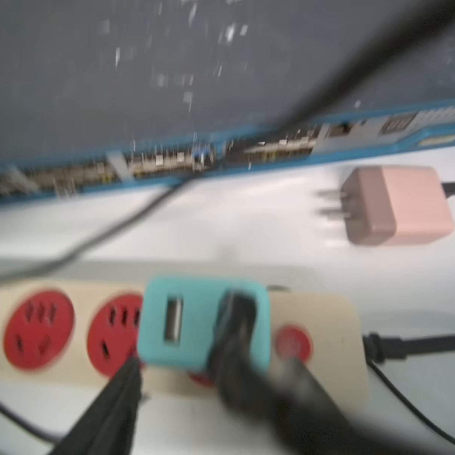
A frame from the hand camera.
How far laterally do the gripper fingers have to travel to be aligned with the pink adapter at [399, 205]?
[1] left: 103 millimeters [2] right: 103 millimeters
2

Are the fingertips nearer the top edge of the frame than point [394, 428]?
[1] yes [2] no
1

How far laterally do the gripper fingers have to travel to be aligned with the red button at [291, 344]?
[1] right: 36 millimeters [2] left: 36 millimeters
1

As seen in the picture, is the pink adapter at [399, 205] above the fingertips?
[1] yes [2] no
1

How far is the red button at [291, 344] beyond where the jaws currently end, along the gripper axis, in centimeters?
1.9 centimeters

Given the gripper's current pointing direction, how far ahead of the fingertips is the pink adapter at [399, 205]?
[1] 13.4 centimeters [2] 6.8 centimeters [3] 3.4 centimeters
2

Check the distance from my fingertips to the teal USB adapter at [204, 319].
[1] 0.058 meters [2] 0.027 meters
2

